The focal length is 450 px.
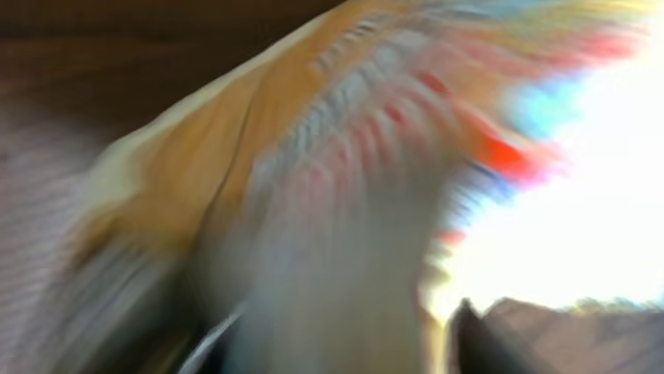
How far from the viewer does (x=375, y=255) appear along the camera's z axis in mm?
158

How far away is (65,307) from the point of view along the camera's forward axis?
147 mm

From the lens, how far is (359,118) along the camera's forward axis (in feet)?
0.534

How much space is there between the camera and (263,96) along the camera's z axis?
0.149 metres

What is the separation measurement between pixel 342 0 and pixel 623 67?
0.149m

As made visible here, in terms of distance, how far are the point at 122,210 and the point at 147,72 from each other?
0.043m

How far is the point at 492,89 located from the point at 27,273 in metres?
0.173

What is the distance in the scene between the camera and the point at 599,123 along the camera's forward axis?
21.0 centimetres

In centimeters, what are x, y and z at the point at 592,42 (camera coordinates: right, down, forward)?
(11.8, -6.6, 19.2)

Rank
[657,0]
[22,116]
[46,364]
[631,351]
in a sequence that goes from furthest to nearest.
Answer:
[631,351], [657,0], [46,364], [22,116]

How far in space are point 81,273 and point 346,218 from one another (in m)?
0.086

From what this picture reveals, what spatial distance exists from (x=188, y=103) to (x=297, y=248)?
5.9 centimetres

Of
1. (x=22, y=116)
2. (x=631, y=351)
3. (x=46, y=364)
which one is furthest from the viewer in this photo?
(x=631, y=351)

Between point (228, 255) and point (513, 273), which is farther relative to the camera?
point (513, 273)

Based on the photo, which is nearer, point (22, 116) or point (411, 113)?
point (22, 116)

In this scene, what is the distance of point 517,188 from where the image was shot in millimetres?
200

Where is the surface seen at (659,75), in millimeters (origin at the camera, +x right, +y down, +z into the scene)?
(171, -58, 220)

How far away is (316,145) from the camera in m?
0.160

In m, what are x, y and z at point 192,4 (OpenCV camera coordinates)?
(-0.041, -0.054, 0.134)

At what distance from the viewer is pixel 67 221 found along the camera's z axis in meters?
0.139

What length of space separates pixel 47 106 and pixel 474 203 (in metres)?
0.157

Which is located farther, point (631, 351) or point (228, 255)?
point (631, 351)

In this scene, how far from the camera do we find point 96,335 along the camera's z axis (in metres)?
0.152
